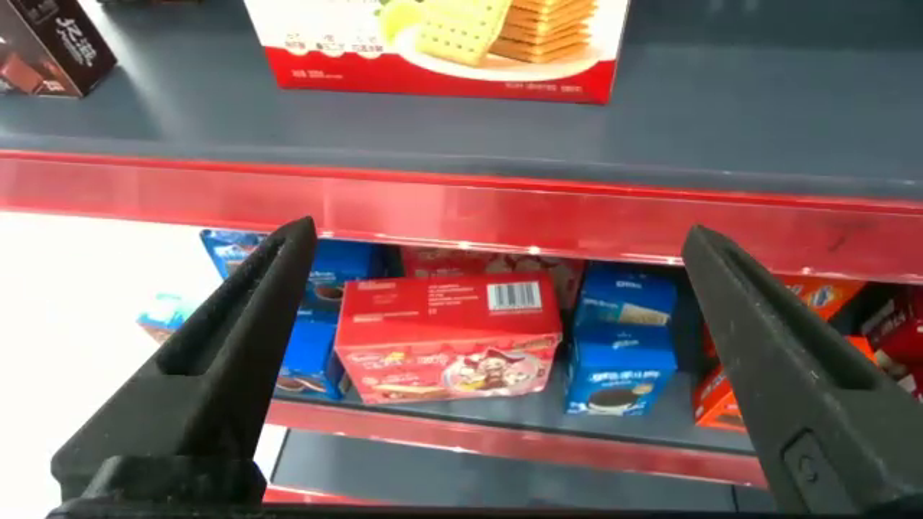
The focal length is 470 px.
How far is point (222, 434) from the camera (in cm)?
7.9
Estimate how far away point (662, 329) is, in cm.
50.8
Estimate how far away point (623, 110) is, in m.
0.266
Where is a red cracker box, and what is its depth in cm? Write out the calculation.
Location: (443, 338)
Endpoints: (335, 344), (559, 330)
Apparent span = √((559 - 335)² + (344 - 330)²) = 224 px
Actual span ≈ 23.0 cm
Distance from the camera = focal length × actual span / apparent span = 470 × 23.0 / 224 = 48.3 cm
